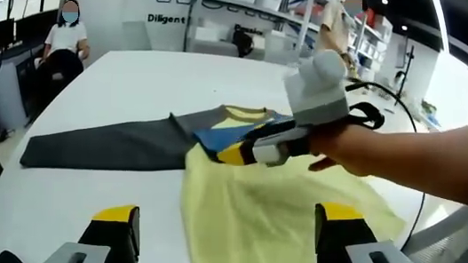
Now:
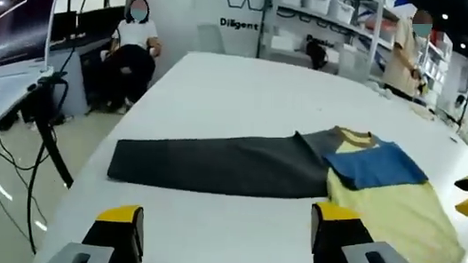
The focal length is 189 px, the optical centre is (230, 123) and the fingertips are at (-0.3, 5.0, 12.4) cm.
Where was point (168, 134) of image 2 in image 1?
[70, 126]
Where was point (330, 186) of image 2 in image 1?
[189, 159]
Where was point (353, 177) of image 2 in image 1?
[220, 150]
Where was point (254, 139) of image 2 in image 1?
[131, 123]
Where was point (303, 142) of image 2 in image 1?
[174, 122]
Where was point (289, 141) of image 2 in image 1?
[162, 122]
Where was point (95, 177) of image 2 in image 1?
[13, 167]
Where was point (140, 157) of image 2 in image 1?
[44, 147]
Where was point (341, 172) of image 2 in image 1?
[208, 146]
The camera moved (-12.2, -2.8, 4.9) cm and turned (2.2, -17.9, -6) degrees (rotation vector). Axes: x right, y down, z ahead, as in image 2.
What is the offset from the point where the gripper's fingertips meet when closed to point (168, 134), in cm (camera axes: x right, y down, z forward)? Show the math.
Same point in image 1: (70, 126)
Lens distortion: too large to triangulate
Estimated depth ≈ 30.5 cm
Right of the camera ≈ -10.4 cm
Down from the camera ≈ 1.9 cm
From the fingertips = (right, down, depth) − fingertips = (-10.4, 1.9, 30.5) − (-0.3, 5.0, 12.4) = (-10.1, -3.1, 18.1) cm
Is that point where the fingertips would close? no
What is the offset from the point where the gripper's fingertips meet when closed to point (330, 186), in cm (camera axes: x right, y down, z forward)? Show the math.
Same point in image 1: (189, 159)
Lens distortion: too large to triangulate
Estimated depth ≈ 23.0 cm
Right of the camera ≈ 14.3 cm
Down from the camera ≈ 8.9 cm
From the fingertips = (right, down, depth) − fingertips = (14.3, 8.9, 23.0) − (-0.3, 5.0, 12.4) = (14.6, 3.9, 10.6) cm
Is that point where the fingertips would close? no
